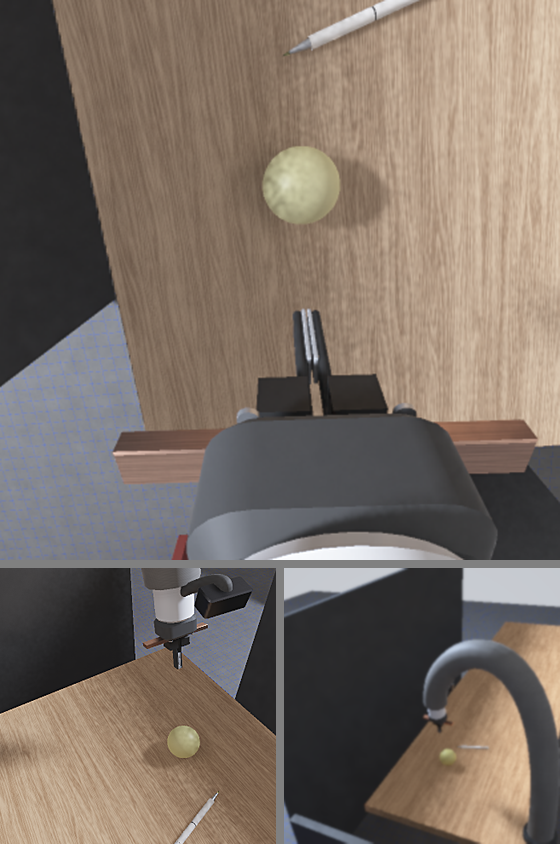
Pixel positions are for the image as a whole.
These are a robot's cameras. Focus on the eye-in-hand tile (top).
The ball at pixel [301, 185] and the pen at pixel [368, 16] are 13.6 cm apart.
Pixel [471, 22] and pixel [96, 554] are 167.5 cm apart.
Pixel [99, 15] and pixel [134, 354] are 27.8 cm apart.
Pixel [497, 412] and pixel [103, 382] are 102.8 cm apart.
The estimated depth of pixel [497, 412] from the camera is 33.9 cm.
The image puts the ball at pixel [301, 185] at a depth of 21.9 cm.
Out of the pen at pixel [368, 16] and pixel [96, 554], closest to the camera is the pen at pixel [368, 16].
